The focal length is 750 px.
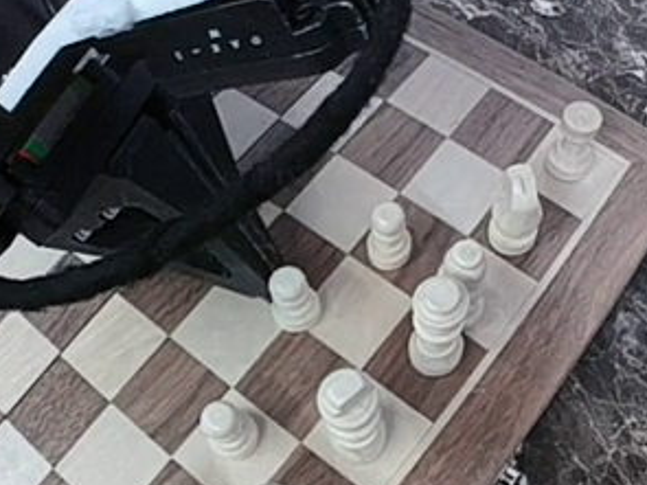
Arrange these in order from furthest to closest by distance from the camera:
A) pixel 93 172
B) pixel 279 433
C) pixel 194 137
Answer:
1. pixel 279 433
2. pixel 194 137
3. pixel 93 172

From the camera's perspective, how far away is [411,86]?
0.966ft

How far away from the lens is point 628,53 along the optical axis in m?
0.330

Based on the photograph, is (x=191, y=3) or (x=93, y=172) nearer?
(x=191, y=3)

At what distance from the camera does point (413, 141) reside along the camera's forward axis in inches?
11.12

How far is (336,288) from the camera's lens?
0.846 ft

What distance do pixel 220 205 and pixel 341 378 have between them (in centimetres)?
9.2

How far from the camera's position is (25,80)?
17.6cm

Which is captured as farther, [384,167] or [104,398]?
[384,167]

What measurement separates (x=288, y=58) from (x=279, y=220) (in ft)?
0.407

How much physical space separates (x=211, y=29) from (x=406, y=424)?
14.1cm

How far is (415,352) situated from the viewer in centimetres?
23.7

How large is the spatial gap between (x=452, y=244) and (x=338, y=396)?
76 mm

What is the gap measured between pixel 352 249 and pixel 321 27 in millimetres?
129

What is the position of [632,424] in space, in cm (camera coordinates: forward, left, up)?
(25.6, -11.5, -6.6)

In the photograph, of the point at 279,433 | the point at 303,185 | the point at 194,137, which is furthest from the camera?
the point at 303,185

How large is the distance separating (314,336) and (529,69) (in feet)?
0.462

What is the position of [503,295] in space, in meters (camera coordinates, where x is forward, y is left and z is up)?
(0.251, -0.061, -0.018)

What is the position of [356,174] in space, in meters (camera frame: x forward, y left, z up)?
(0.278, -0.012, 0.025)

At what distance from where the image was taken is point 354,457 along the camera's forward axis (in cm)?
22.7

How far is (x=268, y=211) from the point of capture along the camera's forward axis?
0.274m

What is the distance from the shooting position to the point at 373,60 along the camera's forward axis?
140 mm
